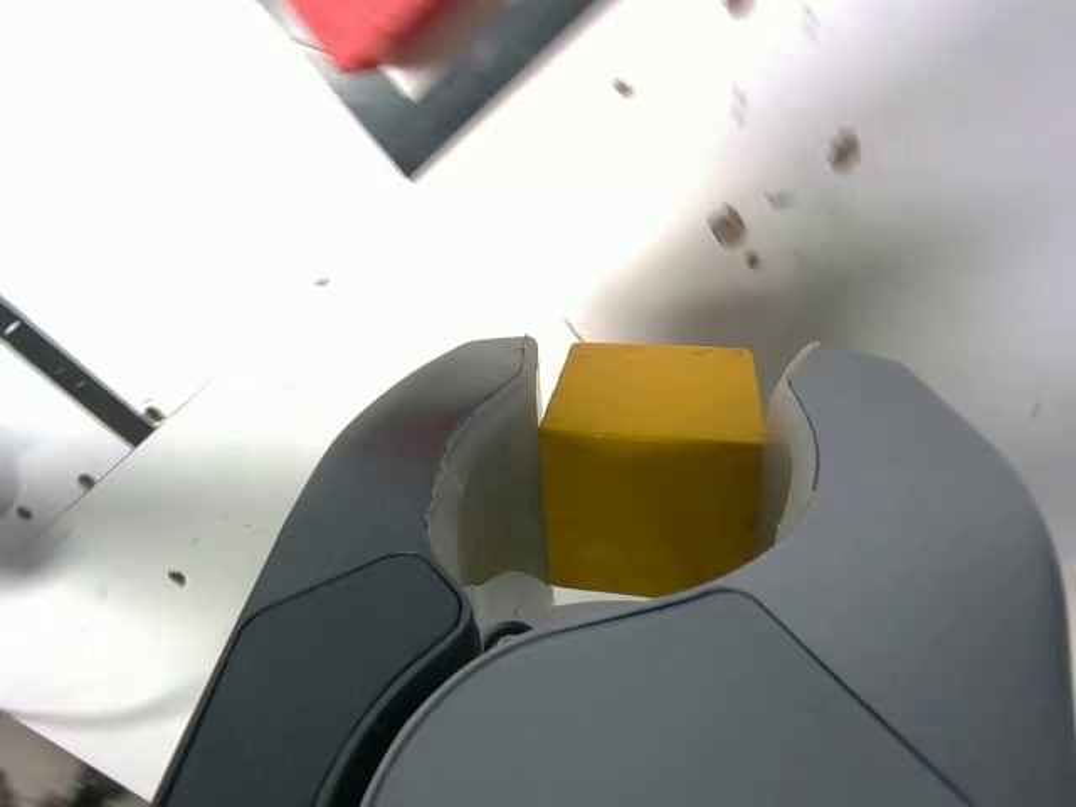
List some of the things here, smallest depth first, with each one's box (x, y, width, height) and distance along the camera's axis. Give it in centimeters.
black strip: [299, 0, 301, 177], 21.5 cm
black strip: [0, 298, 155, 148], 28.4 cm

